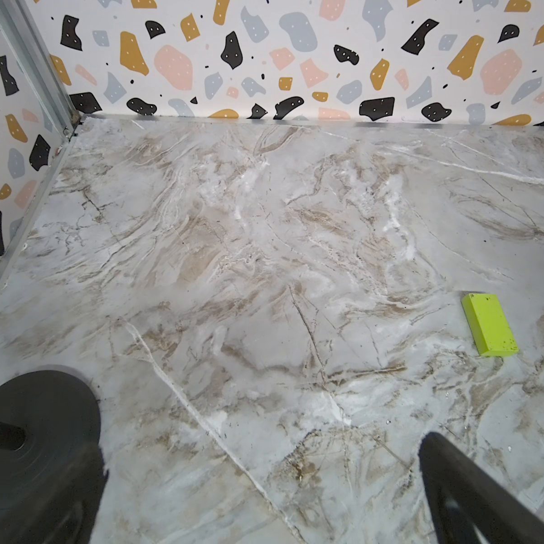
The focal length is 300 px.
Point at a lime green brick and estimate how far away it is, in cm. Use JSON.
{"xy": [488, 322], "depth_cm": 30.3}
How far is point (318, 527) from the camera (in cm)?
23.3
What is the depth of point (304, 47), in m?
0.415
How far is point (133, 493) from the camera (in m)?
0.245
